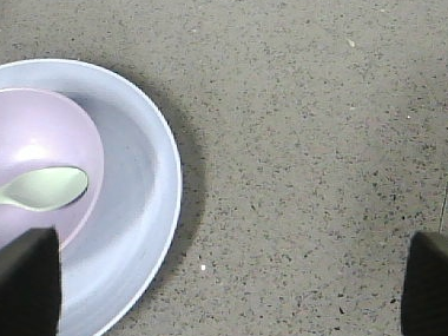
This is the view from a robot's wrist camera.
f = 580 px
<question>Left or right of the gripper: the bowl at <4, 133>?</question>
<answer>Left.</answer>
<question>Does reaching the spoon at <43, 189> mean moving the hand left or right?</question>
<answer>Left.</answer>
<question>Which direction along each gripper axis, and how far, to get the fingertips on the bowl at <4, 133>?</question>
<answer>Left by 16.9 cm; down by 8.8 cm; forward by 29.9 cm.</answer>
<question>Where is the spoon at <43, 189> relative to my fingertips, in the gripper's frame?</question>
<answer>Left by 13.2 cm; down by 11.5 cm; forward by 26.1 cm.</answer>
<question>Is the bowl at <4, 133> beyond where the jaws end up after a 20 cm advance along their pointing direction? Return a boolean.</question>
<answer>True</answer>
